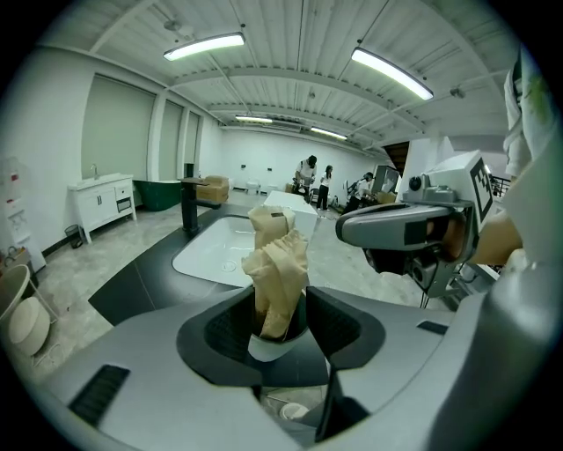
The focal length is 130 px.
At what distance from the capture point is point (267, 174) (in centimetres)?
542.6

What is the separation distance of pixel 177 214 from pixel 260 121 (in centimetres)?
443.8

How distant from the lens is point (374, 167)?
5.09 metres

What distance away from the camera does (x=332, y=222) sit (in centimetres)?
362.2

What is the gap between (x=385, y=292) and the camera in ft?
4.56

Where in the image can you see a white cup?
[270,345]

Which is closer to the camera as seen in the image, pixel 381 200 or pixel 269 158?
pixel 381 200

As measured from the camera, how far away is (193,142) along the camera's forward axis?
3631mm

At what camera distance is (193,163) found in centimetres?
398.9

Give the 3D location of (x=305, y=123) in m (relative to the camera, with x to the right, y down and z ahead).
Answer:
(0.858, -3.727, 4.195)

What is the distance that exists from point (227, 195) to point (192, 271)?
384.7 centimetres

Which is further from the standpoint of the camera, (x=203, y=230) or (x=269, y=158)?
(x=269, y=158)

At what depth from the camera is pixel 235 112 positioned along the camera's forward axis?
3.71m

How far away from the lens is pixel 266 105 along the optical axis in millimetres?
3374

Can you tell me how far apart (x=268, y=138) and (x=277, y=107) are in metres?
1.62

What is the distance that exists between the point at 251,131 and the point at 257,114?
1073 millimetres

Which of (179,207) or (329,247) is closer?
(329,247)

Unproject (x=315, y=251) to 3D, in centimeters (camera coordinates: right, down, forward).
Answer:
(53.3, 43.6, 209.9)
